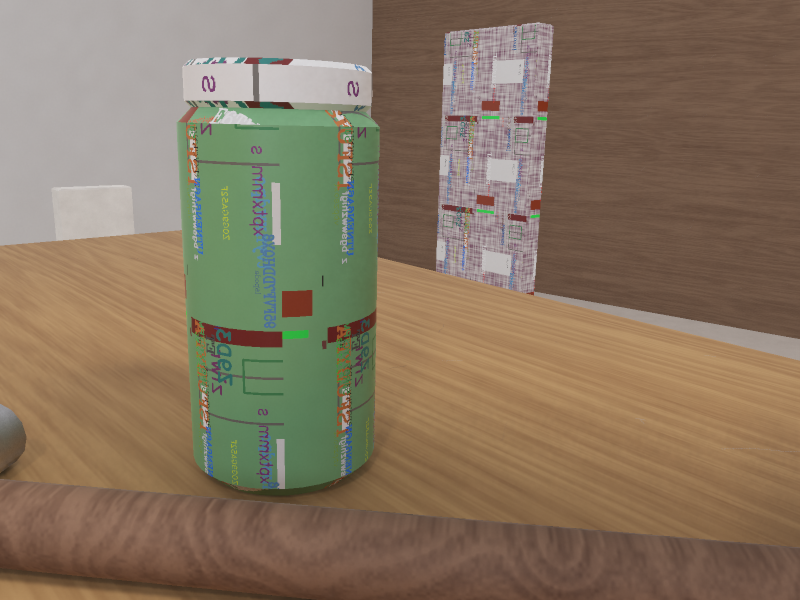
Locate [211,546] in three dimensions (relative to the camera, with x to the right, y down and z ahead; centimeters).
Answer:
(-5.1, 6.7, 19.1)

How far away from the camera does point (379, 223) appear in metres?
3.878

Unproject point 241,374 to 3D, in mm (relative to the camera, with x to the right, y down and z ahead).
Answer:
(-54, 25, 238)

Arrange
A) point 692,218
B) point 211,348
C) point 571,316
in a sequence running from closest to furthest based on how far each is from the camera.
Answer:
1. point 211,348
2. point 571,316
3. point 692,218

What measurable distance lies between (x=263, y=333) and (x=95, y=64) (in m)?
2.675

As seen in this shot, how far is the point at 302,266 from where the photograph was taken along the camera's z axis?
22.9cm

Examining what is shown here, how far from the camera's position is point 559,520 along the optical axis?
24.3 centimetres

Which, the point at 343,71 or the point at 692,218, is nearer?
the point at 343,71

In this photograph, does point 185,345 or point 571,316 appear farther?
point 571,316

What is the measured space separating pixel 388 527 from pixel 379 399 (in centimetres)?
15.4

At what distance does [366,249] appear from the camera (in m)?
0.246

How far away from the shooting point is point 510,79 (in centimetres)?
166.5

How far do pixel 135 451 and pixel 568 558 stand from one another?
183mm

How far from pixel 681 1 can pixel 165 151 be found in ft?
6.969

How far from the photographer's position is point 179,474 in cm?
26.8

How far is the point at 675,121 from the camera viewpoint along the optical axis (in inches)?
111.93

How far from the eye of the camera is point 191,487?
0.848ft
